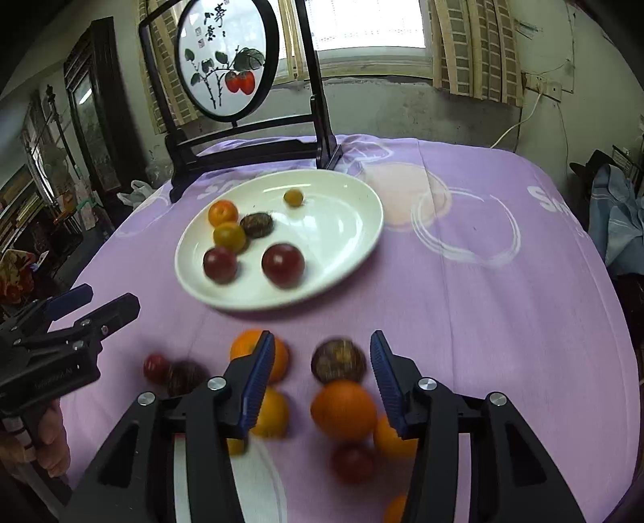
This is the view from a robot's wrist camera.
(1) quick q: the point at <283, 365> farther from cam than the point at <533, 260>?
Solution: No
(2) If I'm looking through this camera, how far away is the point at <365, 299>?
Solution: About 22.8 cm from the camera.
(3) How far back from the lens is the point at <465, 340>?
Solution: Roughly 17.9 cm.
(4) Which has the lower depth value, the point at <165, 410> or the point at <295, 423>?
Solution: It looks like the point at <165, 410> is nearer.
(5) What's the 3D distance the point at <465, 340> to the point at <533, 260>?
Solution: Looks like 14.3 cm.
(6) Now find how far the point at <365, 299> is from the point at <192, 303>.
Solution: It comes to 18.9 cm.
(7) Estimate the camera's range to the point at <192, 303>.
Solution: It's about 25.3 cm away.
